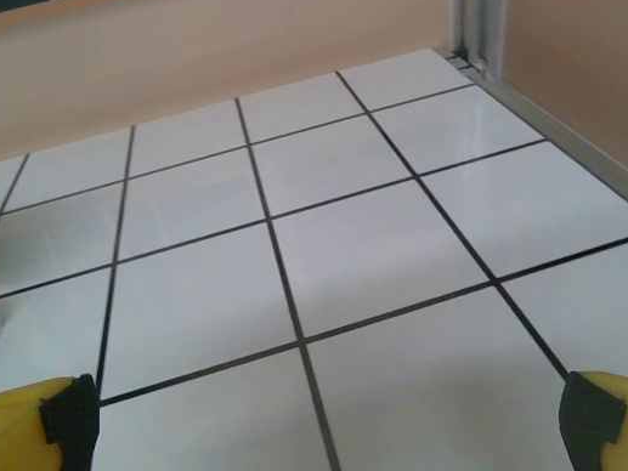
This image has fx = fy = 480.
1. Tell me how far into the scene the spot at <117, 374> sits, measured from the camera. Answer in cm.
23.4 centimeters
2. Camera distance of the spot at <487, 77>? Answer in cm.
46.1 centimeters
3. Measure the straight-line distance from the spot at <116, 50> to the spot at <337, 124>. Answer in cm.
22.1 centimeters
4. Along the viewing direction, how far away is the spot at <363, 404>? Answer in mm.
201 millimeters
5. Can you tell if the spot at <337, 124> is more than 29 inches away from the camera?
No
